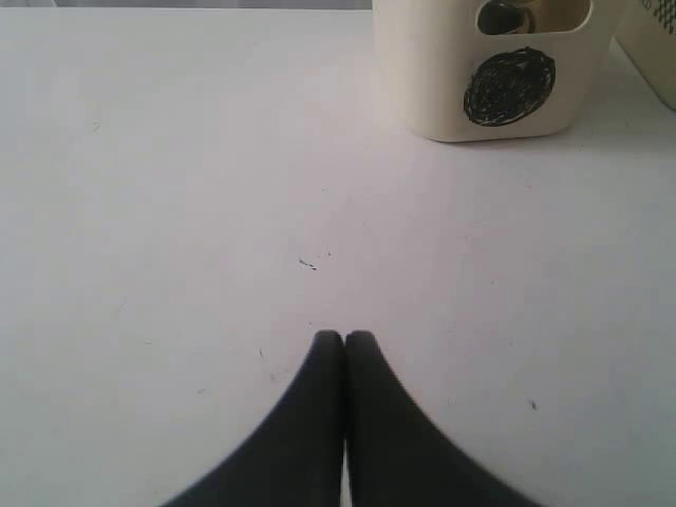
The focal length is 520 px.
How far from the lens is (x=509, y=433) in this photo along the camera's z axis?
23.2 cm

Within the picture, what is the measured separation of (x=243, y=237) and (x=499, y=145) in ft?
0.702

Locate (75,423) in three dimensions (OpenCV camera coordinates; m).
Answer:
(-0.117, 0.087, 0.237)

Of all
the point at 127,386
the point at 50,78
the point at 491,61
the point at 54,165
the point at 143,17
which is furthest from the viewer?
the point at 143,17

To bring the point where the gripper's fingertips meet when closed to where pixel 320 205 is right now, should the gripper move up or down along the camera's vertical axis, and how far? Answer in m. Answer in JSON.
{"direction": "up", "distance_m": 0.049}

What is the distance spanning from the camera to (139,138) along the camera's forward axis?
0.423 meters

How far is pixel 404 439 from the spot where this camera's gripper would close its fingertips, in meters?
0.046

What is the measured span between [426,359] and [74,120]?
1.184 feet

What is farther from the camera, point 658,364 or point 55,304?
point 55,304

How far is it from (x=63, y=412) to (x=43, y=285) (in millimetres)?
91

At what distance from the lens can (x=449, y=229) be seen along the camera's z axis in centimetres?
33.7

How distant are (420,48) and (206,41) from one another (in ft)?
0.989

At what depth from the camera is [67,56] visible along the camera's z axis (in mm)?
540

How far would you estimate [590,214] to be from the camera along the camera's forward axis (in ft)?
1.140

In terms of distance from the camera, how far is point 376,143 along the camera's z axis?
0.414m

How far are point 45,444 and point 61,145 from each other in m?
0.264

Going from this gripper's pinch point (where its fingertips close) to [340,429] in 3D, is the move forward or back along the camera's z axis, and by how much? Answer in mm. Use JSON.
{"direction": "back", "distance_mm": 30}

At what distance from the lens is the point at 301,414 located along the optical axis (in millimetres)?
81

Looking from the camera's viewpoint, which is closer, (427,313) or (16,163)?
(427,313)

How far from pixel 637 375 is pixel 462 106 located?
207 mm

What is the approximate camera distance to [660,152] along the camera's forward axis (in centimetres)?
39.9

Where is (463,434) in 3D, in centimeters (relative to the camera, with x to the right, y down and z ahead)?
(5.6, 9.1, 23.2)

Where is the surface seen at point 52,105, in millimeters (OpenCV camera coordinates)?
(-252, -111, 466)

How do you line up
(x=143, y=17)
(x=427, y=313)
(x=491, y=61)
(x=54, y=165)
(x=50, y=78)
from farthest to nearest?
(x=143, y=17), (x=50, y=78), (x=54, y=165), (x=491, y=61), (x=427, y=313)

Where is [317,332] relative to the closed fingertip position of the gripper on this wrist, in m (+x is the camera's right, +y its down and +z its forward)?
(-0.012, 0.022, 0.155)

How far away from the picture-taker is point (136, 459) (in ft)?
0.734
